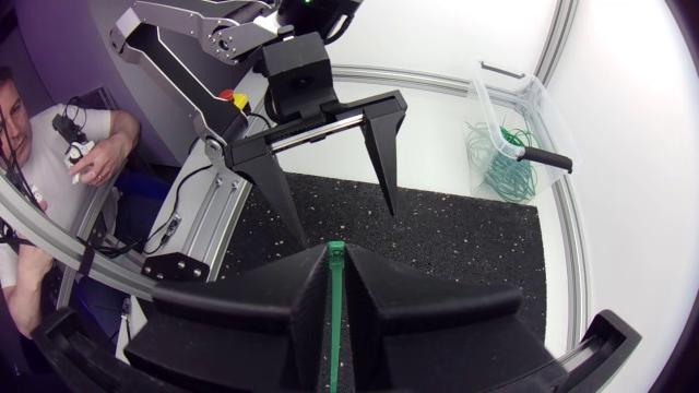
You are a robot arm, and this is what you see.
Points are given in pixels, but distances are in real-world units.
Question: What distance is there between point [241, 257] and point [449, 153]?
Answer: About 46.5 centimetres.

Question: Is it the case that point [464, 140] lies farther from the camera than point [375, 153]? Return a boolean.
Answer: True

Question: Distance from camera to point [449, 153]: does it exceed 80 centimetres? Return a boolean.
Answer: False

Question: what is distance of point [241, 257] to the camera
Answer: About 39.0 centimetres.

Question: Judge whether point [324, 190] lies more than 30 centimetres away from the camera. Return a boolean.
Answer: True

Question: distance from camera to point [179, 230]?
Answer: About 43.5 centimetres.

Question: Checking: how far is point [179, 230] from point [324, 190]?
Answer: About 31.9 centimetres.

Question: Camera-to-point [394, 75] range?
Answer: About 63.5 centimetres.

